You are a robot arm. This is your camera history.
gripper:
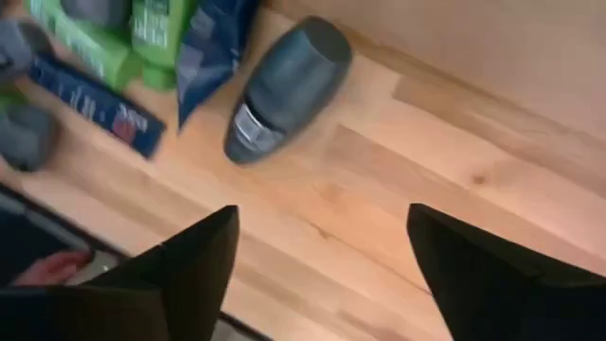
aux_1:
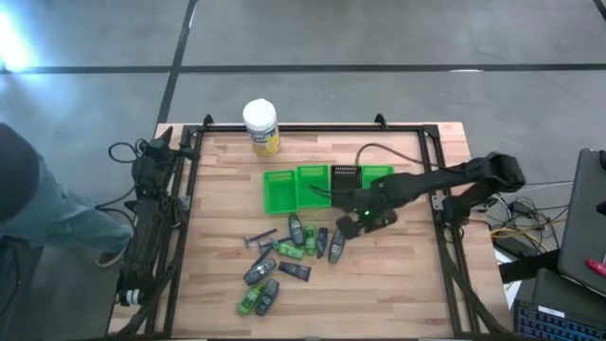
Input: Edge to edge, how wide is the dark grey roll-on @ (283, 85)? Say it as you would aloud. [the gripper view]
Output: forty-one millimetres
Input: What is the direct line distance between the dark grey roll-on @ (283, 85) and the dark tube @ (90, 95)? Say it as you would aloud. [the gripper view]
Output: one hundred seventy-four millimetres
